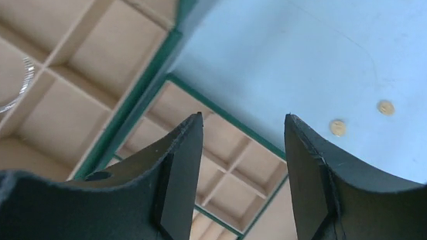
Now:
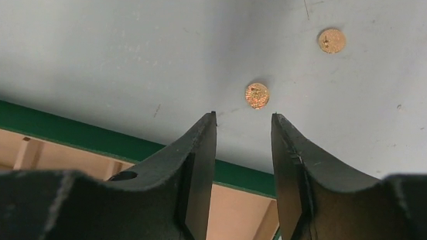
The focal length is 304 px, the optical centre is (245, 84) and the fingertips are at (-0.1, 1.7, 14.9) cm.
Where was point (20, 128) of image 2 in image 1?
[204, 102]
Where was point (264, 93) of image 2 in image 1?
[342, 128]
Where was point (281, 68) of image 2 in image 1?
[354, 116]
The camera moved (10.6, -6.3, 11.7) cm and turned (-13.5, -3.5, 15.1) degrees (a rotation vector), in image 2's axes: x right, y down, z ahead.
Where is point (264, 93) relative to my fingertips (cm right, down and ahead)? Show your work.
Match in image 1: (342, 128)
Lens distortion: small
Without the rotation = (342, 128) rotated by (13.5, 3.5, -15.1) degrees = (362, 27)
Disparity in x = 362 − 264 = 98 px
Pixels from centre = 362 − 245 = 117 px
Depth = (focal length × move right − pixels from centre × move ahead) ÷ disparity = (304 × 10.6 − 117 × 11.7) ÷ 98 = (3222.4 − 1368.9) ÷ 98 = 1853.5 ÷ 98 = 18.9 cm
Right of the camera = (x − centre x) × depth ÷ focal length = (264 − 245) × 18.9 ÷ 304 = 1.2 cm
Down from the camera = (y − centre y) × depth ÷ focal length = (93 − 84) × 18.9 ÷ 304 = 0.6 cm
From the fingertips = (right, down, depth) − fingertips = (1.2, 0.6, 18.9) − (-0.1, 1.7, 14.9) = (1.3, -1.1, 4.0) cm
If I closed now, would that point be between the fingertips? no
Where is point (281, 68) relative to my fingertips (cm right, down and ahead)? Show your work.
Match in image 1: (354, 116)
Lens distortion: small
Without the rotation = (354, 116) rotated by (13.5, 3.5, -15.1) degrees = (372, 11)
Disparity in x = 372 − 281 = 91 px
Pixels from centre = 372 − 245 = 127 px
Depth = (focal length × move right − pixels from centre × move ahead) ÷ disparity = (304 × 10.6 − 127 × 11.7) ÷ 91 = (3222.4 − 1485.9) ÷ 91 = 1736.5 ÷ 91 = 19.1 cm
Right of the camera = (x − centre x) × depth ÷ focal length = (281 − 245) × 19.1 ÷ 304 = 2.3 cm
Down from the camera = (y − centre y) × depth ÷ focal length = (68 − 84) × 19.1 ÷ 304 = -1.0 cm
From the fingertips = (right, down, depth) − fingertips = (2.3, -1.0, 19.1) − (-0.1, 1.7, 14.9) = (2.4, -2.7, 4.2) cm
If I closed now, would that point be between the fingertips? no
